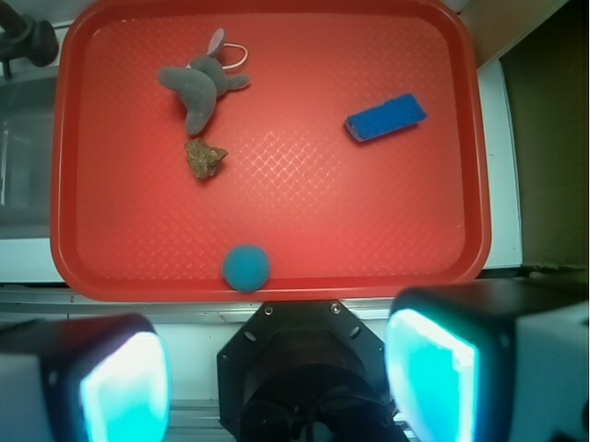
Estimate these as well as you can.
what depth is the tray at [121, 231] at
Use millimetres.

285 mm

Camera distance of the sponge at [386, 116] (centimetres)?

28.1 cm

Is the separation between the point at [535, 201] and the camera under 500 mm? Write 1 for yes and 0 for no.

1

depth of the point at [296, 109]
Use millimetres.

295 mm

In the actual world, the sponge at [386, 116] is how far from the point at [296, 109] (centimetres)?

8.6 cm

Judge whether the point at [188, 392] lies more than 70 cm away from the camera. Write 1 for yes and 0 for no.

0

